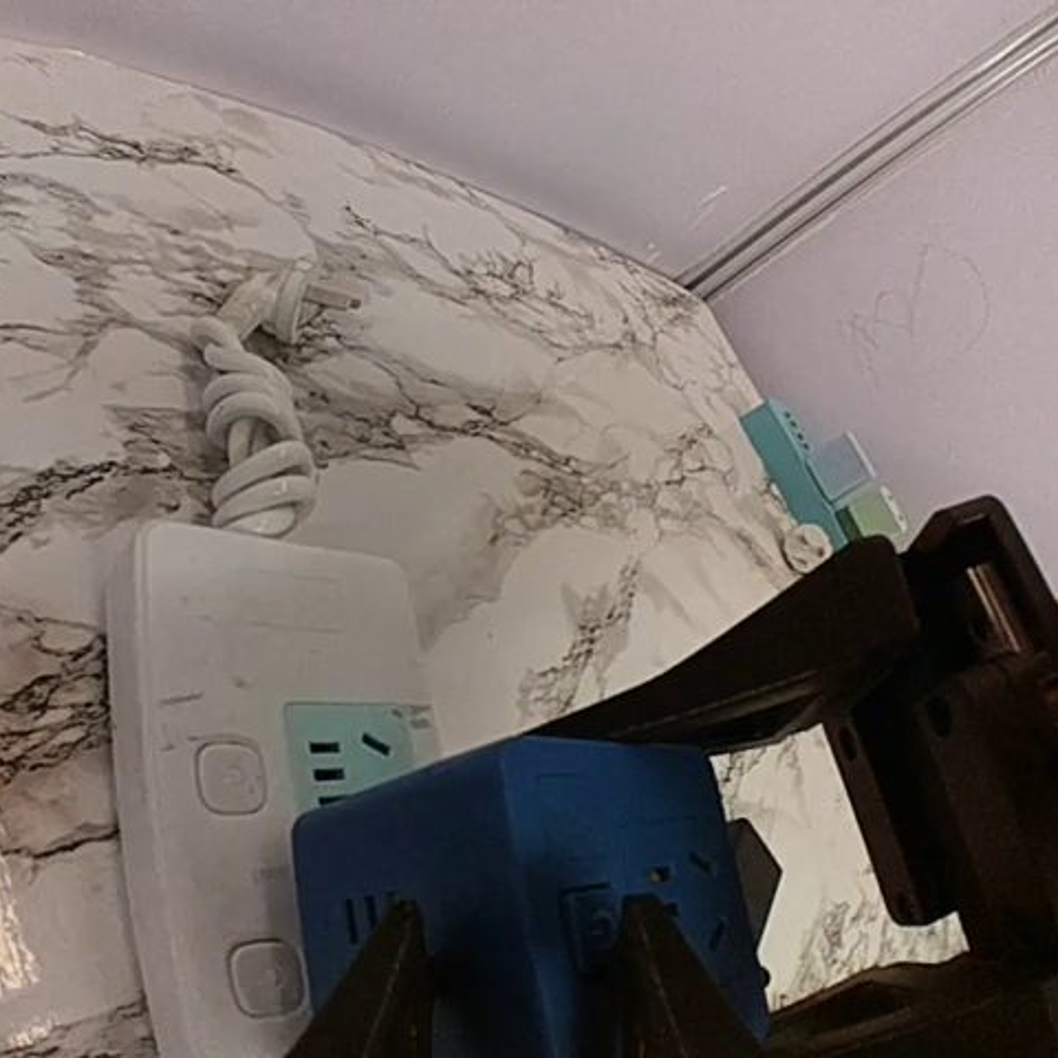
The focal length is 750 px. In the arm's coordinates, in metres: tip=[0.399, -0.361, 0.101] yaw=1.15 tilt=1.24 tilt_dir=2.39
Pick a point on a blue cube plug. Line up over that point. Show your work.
Blue cube plug: pixel (521, 838)
Spot straight below the gripper: (525, 930)
Offset right in the image ≈ -0.006 m
Offset up in the image ≈ 0.011 m
Image right, in the arm's axes = (cos(yaw), sin(yaw)) = (cos(1.15), sin(1.15)) = (0.408, 0.913)
Image up, in the arm's axes = (-sin(yaw), cos(yaw)) = (-0.913, 0.408)
Move = offset right × image right + offset up × image up = -0.006 × (0.408, 0.913) + 0.011 × (-0.913, 0.408) = (-0.012, -0.001) m
Goal = tip + move = (0.399, -0.361) + (-0.012, -0.001) = (0.387, -0.362) m
Distance to move = √((-0.012)² + (-0.001)²) = 0.012 m
Lined up to begin with (within 0.02 m)? 0.012 < 0.02, so yes
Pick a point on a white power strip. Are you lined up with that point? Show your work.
White power strip: pixel (232, 627)
Spot straight below the gripper: (525, 930)
Offset right in the image ≈ -0.028 m
Offset up in the image ≈ 0.068 m
Image right, in the arm's axes = (cos(yaw), sin(yaw)) = (cos(1.15), sin(1.15)) = (0.408, 0.913)
Image up, in the arm's axes = (-sin(yaw), cos(yaw)) = (-0.913, 0.408)
Move = offset right × image right + offset up × image up = -0.028 × (0.408, 0.913) + 0.068 × (-0.913, 0.408) = (-0.074, 0.002) m
Goal = tip + move = (0.399, -0.361) + (-0.074, 0.002) = (0.325, -0.359) m
Distance to move = √((-0.074)² + 0.002²) = 0.074 m
Lined up (within 0.02 m)? 0.074 ≥ 0.02, so no
